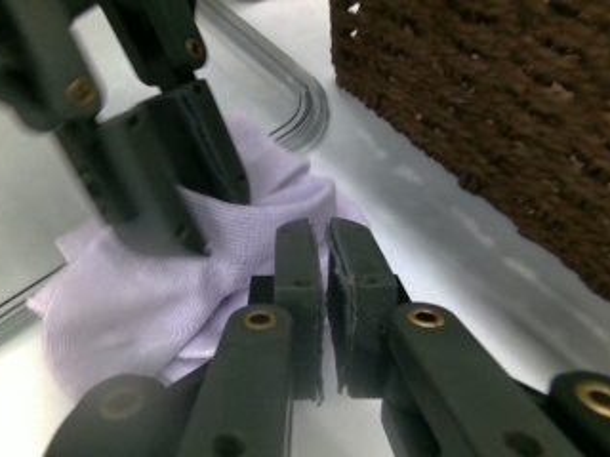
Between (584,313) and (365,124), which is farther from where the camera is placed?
(365,124)

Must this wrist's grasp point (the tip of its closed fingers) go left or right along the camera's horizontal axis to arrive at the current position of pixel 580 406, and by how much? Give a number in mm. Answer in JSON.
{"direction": "right", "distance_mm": 29}

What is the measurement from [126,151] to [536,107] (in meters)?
0.114

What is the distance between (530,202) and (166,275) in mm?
120

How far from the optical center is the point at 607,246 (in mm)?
128

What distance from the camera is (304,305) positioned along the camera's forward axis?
67 mm

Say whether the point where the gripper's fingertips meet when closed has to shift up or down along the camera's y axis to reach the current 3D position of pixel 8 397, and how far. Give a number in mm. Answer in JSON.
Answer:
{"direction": "down", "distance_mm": 50}

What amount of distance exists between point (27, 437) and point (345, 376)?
0.118 m

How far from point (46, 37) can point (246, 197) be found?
2.13 inches

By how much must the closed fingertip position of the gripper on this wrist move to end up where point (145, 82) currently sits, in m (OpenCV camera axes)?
(-0.048, -0.048, 0.002)

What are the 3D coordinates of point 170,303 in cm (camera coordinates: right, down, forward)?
(-3.2, 1.8, 9.6)

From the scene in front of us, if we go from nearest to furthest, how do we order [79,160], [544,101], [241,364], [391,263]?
[241,364] → [79,160] → [544,101] → [391,263]

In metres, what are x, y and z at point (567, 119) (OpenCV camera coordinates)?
(0.073, -0.031, 0.119)

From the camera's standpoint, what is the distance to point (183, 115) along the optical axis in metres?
0.104

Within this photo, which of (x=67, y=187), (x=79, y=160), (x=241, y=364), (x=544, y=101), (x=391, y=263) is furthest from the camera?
(x=67, y=187)

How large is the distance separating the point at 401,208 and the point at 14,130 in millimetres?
185

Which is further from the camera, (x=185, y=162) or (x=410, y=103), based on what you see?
(x=410, y=103)

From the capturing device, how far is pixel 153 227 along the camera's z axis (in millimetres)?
94

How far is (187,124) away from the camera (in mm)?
102

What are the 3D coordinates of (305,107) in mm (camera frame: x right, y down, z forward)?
(0, -55, 187)

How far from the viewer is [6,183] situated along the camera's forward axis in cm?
17.7

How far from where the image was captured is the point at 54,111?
81 mm

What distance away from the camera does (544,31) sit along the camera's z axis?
0.109 metres

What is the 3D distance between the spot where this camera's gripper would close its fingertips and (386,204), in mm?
61

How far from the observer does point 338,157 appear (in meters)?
0.176

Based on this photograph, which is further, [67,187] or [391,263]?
[67,187]
